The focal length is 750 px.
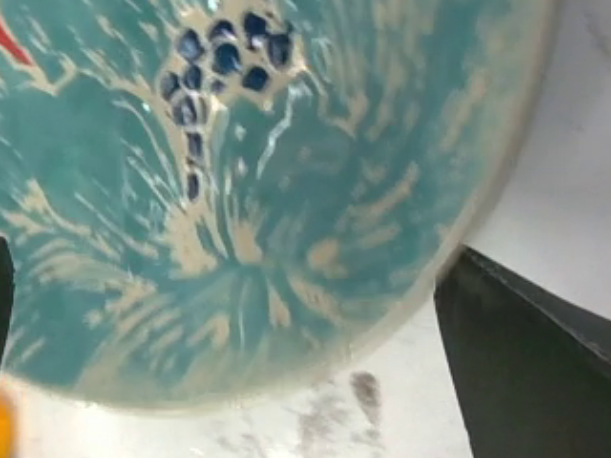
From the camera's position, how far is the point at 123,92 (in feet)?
0.566

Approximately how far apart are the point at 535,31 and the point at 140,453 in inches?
7.31

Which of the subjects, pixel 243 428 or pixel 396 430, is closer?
pixel 396 430

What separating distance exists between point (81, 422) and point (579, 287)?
0.541 ft

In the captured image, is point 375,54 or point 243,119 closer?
point 375,54

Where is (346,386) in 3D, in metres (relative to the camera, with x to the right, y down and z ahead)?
(0.010, 0.041, 0.204)

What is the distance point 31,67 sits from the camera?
0.592 feet

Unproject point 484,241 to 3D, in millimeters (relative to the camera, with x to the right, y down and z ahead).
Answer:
(40, 2, 174)

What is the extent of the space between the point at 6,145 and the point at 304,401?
0.107m

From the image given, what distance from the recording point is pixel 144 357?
7.22 inches

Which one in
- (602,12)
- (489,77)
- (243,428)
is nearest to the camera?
(489,77)

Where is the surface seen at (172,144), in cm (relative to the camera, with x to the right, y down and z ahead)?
(-3.1, -2.0, 17.2)

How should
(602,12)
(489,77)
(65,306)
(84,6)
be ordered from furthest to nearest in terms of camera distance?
(65,306), (84,6), (602,12), (489,77)

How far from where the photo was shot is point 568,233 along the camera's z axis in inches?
6.58

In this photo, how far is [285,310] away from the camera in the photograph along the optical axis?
162 mm

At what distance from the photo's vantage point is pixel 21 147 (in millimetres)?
189

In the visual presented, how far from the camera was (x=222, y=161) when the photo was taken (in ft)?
0.547

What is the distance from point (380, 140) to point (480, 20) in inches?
1.19

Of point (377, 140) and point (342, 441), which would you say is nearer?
point (377, 140)

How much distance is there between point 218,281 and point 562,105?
3.28 inches

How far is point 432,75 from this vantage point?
134 mm

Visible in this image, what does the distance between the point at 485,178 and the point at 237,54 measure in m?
0.060

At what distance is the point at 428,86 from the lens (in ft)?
0.441
